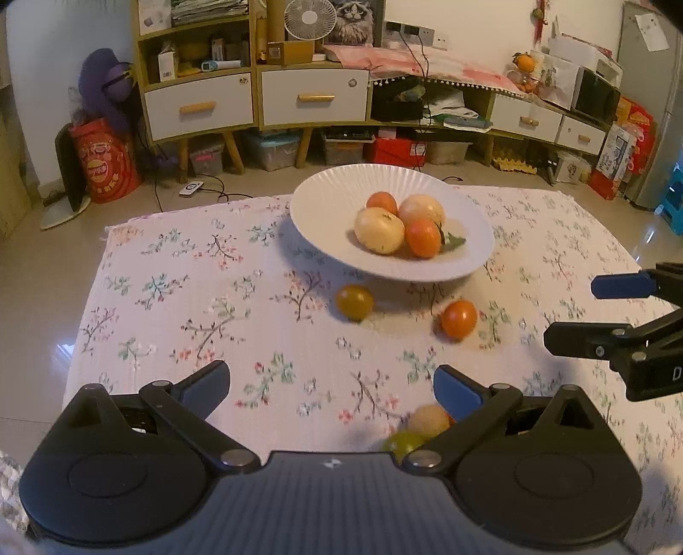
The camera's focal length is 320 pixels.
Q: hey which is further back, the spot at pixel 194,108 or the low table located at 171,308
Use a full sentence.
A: When the spot at pixel 194,108 and the low table located at 171,308 are compared by camera distance, the farther is the spot at pixel 194,108.
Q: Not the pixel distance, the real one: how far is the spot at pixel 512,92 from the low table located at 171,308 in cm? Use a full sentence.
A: Measured point to point, the spot at pixel 512,92 and the low table located at 171,308 are 140.6 cm apart.
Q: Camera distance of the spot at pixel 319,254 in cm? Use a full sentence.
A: The distance from the camera to the spot at pixel 319,254 comes out to 31.5 cm.
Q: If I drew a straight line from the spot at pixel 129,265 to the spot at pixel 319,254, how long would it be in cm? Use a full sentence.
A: The actual distance between the spot at pixel 129,265 and the spot at pixel 319,254 is close to 20.7 cm.
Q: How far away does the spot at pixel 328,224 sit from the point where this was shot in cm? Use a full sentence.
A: In camera coordinates, the spot at pixel 328,224 has a depth of 31.8 cm.
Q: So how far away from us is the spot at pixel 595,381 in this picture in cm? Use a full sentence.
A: The camera sees the spot at pixel 595,381 at a depth of 21.3 cm.
